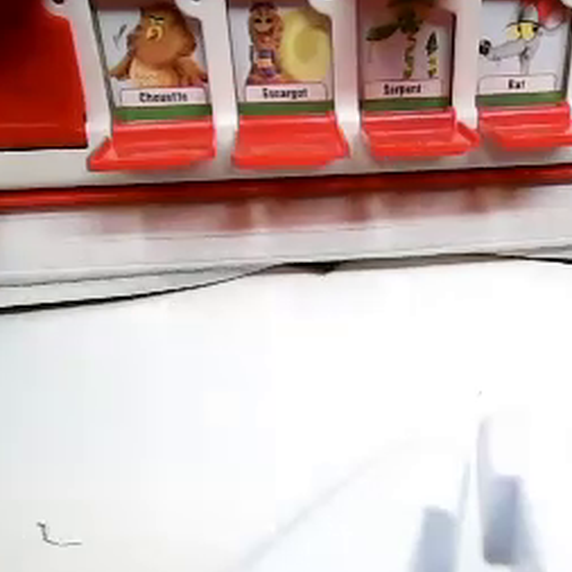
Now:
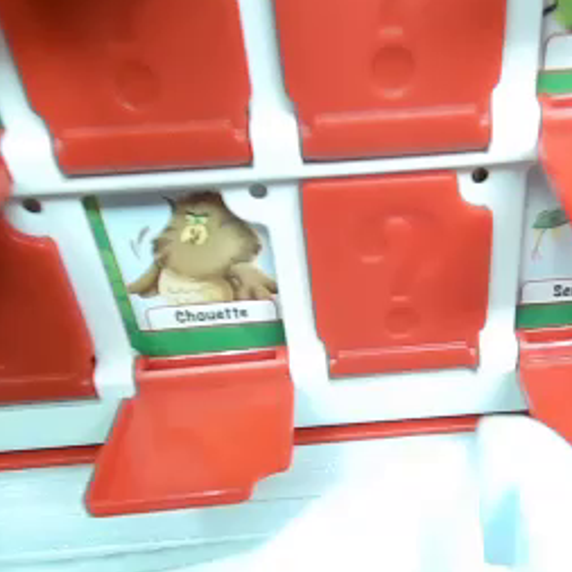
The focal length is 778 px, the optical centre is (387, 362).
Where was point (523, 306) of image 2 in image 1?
[365, 99]
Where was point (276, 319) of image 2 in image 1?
[206, 103]
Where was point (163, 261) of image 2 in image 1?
[134, 52]
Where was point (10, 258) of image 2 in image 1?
[39, 30]
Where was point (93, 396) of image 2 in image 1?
[83, 144]
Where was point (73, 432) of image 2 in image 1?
[66, 175]
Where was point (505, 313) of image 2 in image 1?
[350, 96]
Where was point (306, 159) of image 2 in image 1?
out of view
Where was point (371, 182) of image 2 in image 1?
out of view
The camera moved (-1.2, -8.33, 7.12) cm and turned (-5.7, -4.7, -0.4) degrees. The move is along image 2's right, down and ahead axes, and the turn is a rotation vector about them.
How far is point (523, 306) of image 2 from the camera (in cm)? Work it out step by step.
In image 1: (365, 99)
Lens distortion: small
Without the rotation = (365, 99) rotated by (5.7, 4.7, 0.4) degrees = (432, 9)
Disparity in y = 9 - 306 = -297 px
Pixels from centre = 9 - 362 = -353 px
Depth = (focal length * move down - pixels from centre * move ahead) / disparity = (778 * (-8.33) - (-353) * 7.12) / (-297) = (-6480.74 - (-2513.36)) / (-297) = -3967.38 / (-297) = 13.4 cm
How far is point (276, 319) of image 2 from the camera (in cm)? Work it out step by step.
In image 1: (206, 103)
Lens distortion: small
Without the rotation = (206, 103) rotated by (5.7, 4.7, 0.4) degrees = (269, 18)
Disparity in y = 18 - 319 = -301 px
Pixels from centre = 18 - 362 = -344 px
Depth = (focal length * move down - pixels from centre * move ahead) / disparity = (778 * (-8.33) - (-344) * 7.12) / (-301) = (-6480.74 - (-2449.28)) / (-301) = -4031.46 / (-301) = 13.4 cm
